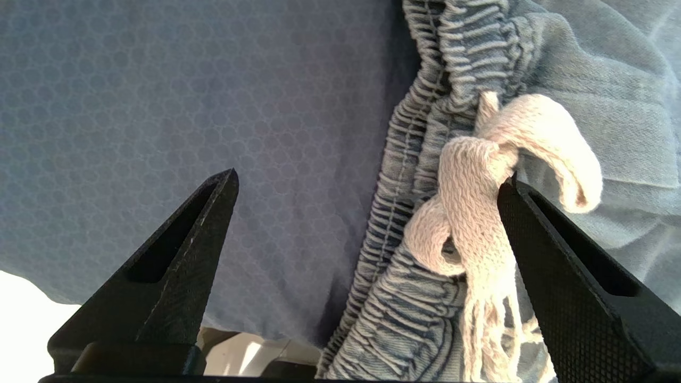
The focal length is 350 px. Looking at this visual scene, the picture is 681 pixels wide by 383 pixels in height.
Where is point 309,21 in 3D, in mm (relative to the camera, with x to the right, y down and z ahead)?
(-15, -82, 164)

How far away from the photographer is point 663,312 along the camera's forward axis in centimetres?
6.7

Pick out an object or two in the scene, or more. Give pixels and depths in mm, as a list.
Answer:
- white drawstring (479, 213): 122 mm

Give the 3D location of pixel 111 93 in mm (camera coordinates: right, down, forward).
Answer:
(-101, -45, 152)

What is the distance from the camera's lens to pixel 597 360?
0.223 feet

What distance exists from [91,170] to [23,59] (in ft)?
0.165

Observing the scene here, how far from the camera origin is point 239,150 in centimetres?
16.8

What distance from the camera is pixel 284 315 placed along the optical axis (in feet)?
0.676

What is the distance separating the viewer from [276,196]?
0.178 m

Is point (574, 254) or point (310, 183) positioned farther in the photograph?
point (310, 183)

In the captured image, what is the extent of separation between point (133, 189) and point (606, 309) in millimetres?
183

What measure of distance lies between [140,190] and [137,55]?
0.061 metres

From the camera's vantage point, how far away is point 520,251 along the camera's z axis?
0.099 m

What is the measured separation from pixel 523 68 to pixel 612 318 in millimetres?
127

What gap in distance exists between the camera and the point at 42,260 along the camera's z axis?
0.589ft

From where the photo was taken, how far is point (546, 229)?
8.6cm

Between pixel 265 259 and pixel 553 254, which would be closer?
pixel 553 254
